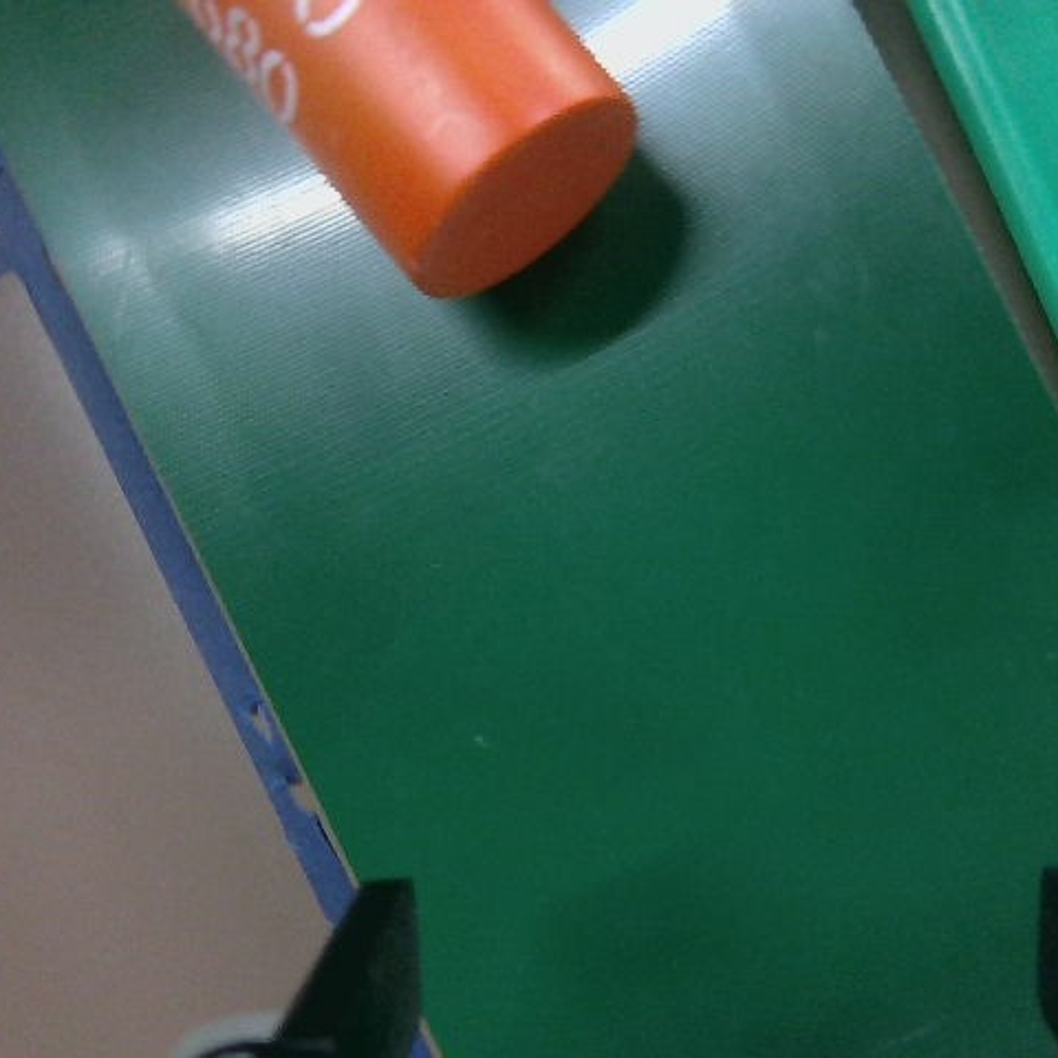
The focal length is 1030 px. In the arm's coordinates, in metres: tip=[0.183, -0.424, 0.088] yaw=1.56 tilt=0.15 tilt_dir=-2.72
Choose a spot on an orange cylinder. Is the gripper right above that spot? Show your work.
Orange cylinder: pixel (468, 126)
Where the gripper would land: (720, 853)
Offset right in the image ≈ -0.033 m
Offset up in the image ≈ 0.115 m
Image right, in the arm's axes = (cos(yaw), sin(yaw)) = (cos(1.56), sin(1.56)) = (0.011, 1.000)
Image up, in the arm's axes = (-sin(yaw), cos(yaw)) = (-1.000, 0.011)
Move = offset right * image right + offset up * image up = -0.033 * (0.011, 1.000) + 0.115 * (-1.000, 0.011) = (-0.115, -0.032) m
Goal = tip + move = (0.183, -0.424) + (-0.115, -0.032) = (0.068, -0.456) m
Length of the move = sqrt((-0.115)^2 + (-0.032)^2) = 0.119 m
Lined up (within 0.02 m)? 0.119 >= 0.02, so no
